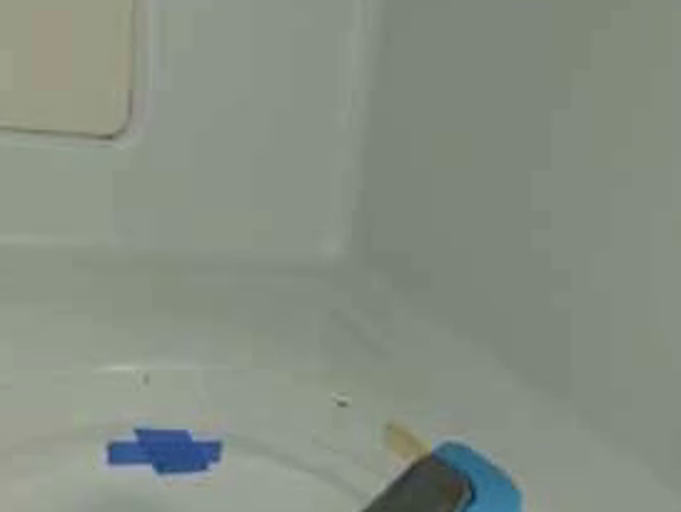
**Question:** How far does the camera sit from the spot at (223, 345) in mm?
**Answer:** 339 millimetres

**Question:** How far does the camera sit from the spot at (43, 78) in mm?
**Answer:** 381 millimetres

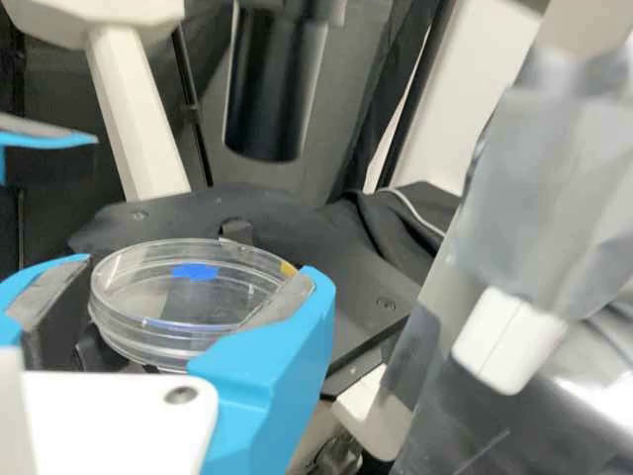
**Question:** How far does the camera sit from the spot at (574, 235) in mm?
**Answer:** 107 millimetres

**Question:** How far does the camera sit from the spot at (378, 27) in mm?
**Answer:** 732 millimetres

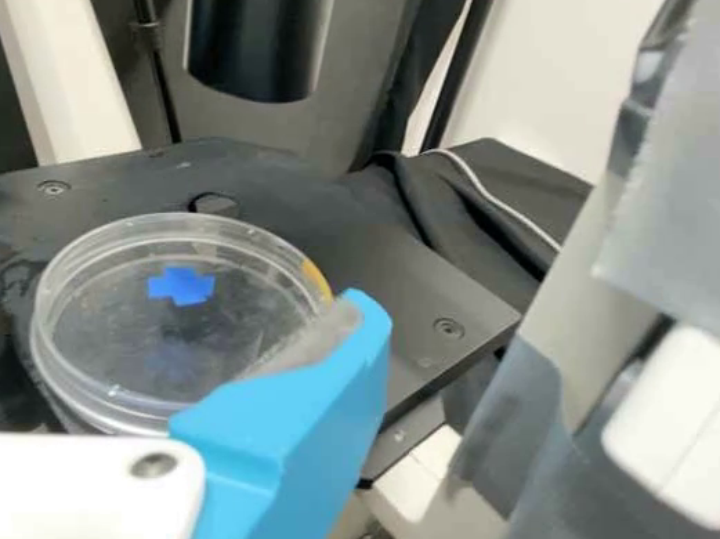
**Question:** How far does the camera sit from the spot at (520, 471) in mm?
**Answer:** 147 millimetres

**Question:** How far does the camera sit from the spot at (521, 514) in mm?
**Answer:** 139 millimetres

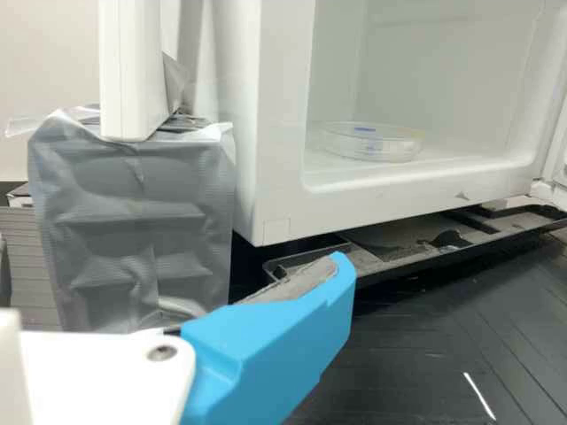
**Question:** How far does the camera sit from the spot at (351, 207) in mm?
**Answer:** 267 millimetres

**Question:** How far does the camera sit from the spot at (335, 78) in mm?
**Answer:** 555 millimetres

